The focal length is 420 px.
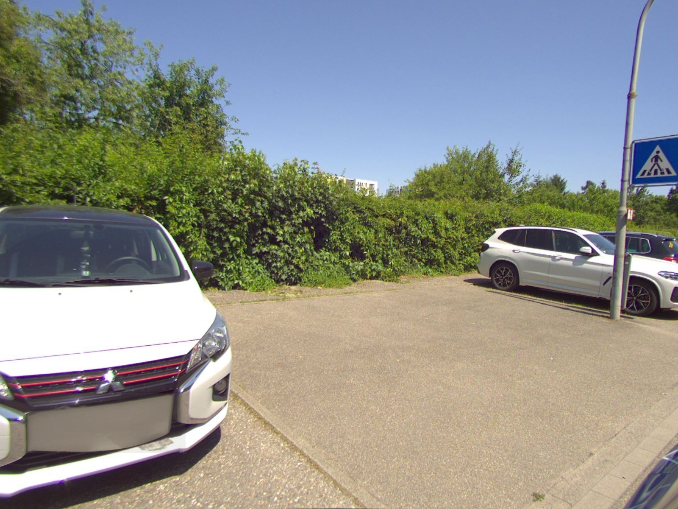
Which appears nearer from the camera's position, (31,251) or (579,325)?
(31,251)

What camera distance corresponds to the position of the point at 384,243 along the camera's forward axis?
36.9ft

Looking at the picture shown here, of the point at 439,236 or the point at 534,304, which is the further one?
the point at 439,236

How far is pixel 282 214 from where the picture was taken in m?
9.01

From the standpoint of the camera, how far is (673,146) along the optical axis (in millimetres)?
7146

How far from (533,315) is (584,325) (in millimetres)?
818

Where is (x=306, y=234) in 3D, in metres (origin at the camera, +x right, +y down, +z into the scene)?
(-0.71, -0.42, 9.14)

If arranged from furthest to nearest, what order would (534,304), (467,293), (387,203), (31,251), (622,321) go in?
(387,203) → (467,293) → (534,304) → (622,321) → (31,251)

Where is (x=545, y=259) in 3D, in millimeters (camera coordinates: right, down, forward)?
(4869, 115, 9931)

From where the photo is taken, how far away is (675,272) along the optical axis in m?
8.19

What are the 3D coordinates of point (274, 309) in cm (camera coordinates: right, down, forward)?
(-101, 83, 662)

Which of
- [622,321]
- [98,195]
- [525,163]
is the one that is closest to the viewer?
[98,195]

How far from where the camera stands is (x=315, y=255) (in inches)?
391

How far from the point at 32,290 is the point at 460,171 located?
1959 cm

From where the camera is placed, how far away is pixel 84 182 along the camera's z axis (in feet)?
22.0

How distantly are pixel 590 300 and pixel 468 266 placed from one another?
4.46 meters

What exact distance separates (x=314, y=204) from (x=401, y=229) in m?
3.19

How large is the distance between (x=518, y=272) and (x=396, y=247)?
3.12m

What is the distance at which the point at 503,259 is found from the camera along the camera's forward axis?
36.3ft

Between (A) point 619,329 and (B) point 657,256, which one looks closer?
(A) point 619,329

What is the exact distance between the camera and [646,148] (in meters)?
7.50

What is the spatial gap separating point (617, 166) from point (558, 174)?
7970 centimetres

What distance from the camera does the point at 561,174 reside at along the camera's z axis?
78.0m
